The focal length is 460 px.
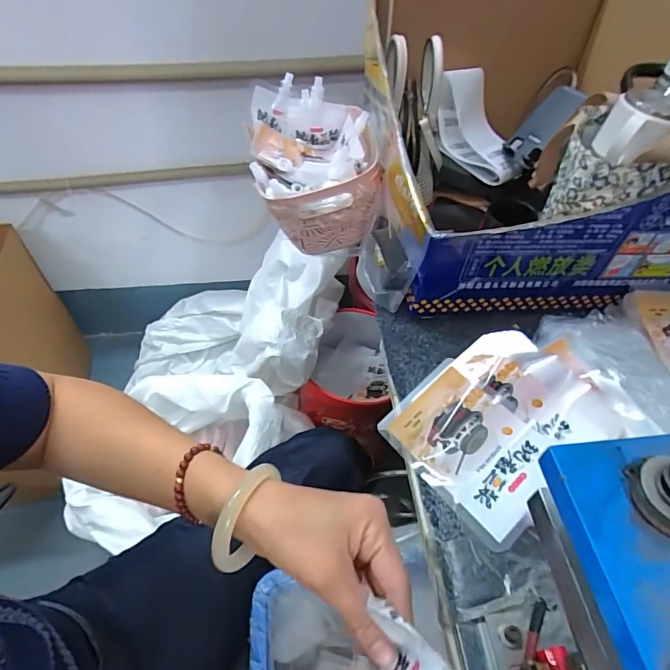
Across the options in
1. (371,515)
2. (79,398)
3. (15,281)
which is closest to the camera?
(371,515)

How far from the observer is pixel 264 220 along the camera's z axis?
1.100 metres

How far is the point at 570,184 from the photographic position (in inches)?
18.56

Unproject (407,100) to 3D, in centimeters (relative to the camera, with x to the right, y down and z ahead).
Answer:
(9.9, -32.1, 62.4)

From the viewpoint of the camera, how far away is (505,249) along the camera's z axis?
1.576 ft

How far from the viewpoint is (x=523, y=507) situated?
1.241 feet

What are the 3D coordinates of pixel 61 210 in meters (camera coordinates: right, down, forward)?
(-0.626, -0.286, 1.044)

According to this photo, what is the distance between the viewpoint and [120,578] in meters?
0.505

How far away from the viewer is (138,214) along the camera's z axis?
1079 mm

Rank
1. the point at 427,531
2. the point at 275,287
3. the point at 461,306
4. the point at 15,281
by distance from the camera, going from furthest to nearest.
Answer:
the point at 15,281 > the point at 275,287 > the point at 461,306 > the point at 427,531

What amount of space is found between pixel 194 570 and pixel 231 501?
27.2 cm

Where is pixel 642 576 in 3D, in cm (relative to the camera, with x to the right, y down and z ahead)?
(11.4, 8.9, 16.9)

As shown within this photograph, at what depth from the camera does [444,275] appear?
505 millimetres

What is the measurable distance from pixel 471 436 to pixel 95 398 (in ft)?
1.094

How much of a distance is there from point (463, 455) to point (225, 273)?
94.5 cm

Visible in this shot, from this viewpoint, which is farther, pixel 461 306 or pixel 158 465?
pixel 461 306

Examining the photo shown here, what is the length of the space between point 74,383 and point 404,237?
364 millimetres

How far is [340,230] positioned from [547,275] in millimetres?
261

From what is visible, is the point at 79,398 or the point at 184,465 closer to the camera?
the point at 184,465

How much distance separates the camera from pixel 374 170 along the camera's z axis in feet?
1.829

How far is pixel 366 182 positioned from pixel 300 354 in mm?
365

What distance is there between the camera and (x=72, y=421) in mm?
343

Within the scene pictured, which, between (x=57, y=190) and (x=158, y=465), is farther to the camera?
(x=57, y=190)
